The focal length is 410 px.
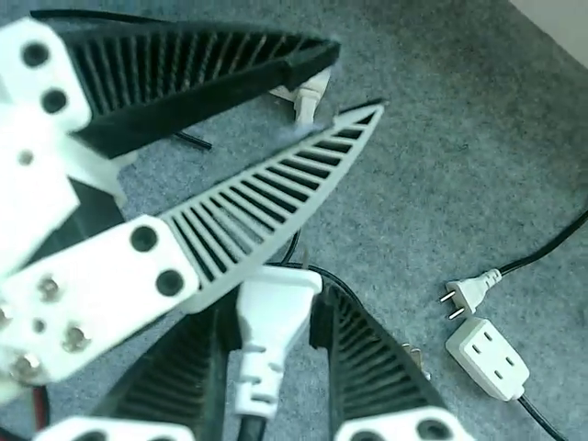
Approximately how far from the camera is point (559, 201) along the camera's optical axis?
333mm

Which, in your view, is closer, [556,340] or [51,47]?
[51,47]

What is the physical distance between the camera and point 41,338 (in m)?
0.078

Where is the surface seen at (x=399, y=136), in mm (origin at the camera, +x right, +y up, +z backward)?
(75, 64, -315)

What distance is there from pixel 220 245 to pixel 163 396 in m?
0.037

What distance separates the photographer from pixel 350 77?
0.318m

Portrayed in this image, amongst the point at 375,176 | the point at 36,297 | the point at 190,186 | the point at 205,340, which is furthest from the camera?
the point at 375,176

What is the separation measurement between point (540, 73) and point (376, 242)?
22.3 cm

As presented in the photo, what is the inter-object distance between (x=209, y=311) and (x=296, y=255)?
0.541 feet

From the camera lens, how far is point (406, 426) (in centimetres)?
7.6

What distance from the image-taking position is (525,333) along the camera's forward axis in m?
0.298

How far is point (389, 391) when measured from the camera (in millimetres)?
85

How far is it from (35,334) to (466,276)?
0.916 feet

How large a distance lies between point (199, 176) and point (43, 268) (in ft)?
0.647

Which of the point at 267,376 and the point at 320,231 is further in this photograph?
the point at 320,231

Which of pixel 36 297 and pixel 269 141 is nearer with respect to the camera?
pixel 36 297

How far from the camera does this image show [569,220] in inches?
13.03

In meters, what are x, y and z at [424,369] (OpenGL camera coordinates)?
(0.082, -0.099, -0.277)

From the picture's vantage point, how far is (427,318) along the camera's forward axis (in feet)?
0.935

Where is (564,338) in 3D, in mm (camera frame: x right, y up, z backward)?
(193, -86, -304)

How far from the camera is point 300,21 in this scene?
32.0 centimetres

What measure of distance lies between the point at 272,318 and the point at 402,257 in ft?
0.639

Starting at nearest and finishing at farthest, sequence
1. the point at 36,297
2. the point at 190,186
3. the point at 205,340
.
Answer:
the point at 36,297 → the point at 205,340 → the point at 190,186
